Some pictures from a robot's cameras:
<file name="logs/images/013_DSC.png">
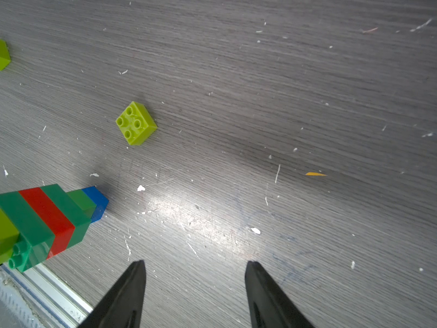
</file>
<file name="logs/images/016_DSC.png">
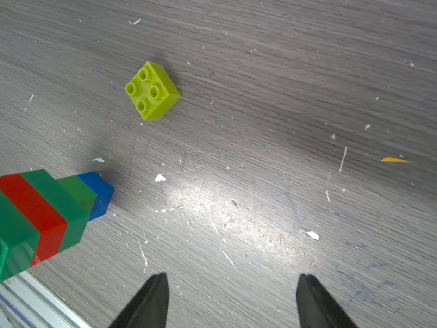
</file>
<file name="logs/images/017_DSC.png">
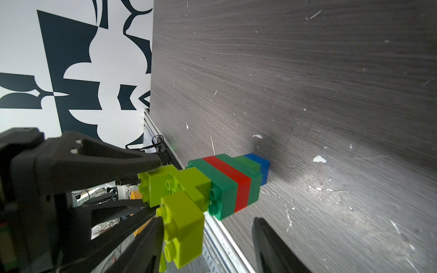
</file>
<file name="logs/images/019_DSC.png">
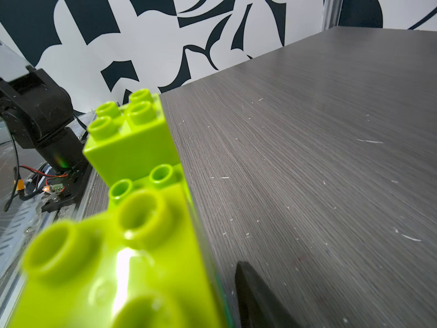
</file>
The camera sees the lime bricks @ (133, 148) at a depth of 65 mm.
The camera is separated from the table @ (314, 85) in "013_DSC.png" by 166 mm.
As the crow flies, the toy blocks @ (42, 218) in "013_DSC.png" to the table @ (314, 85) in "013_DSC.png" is 271 mm.
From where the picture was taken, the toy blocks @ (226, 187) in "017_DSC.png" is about 139 mm away.
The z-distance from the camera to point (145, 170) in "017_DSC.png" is 136 mm.
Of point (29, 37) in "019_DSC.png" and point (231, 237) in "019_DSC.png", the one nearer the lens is point (231, 237) in "019_DSC.png".
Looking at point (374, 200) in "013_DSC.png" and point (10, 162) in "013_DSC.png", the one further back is point (10, 162) in "013_DSC.png".
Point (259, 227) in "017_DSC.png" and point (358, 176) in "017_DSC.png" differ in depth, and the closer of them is point (259, 227) in "017_DSC.png".
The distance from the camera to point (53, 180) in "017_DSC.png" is 92 mm.
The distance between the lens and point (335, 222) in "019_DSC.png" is 179 mm.
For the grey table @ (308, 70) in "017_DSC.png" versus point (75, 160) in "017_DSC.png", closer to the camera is point (75, 160) in "017_DSC.png".
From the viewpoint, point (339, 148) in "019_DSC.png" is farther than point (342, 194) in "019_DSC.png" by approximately 45 mm.
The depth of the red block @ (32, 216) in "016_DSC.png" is 185 mm.
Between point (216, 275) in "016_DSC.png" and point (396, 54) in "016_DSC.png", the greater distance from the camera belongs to point (216, 275) in "016_DSC.png".
